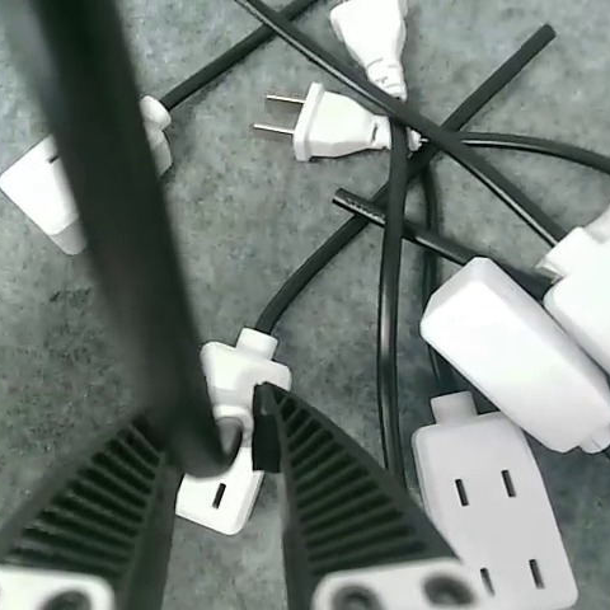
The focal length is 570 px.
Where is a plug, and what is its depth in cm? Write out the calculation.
Pixel: (481, 323)
Edges: (492, 400), (559, 328)
Size in pixels = sqrt((559 - 492)^2 + (400 - 328)^2) = 98 px
Real size ≈ 2.6 cm
Distance from the camera = focal length * real size / size in pixels = 570 * 2.6 / 98 = 15.1 cm
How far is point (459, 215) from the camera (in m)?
0.180
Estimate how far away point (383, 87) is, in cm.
17.9
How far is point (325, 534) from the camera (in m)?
0.087
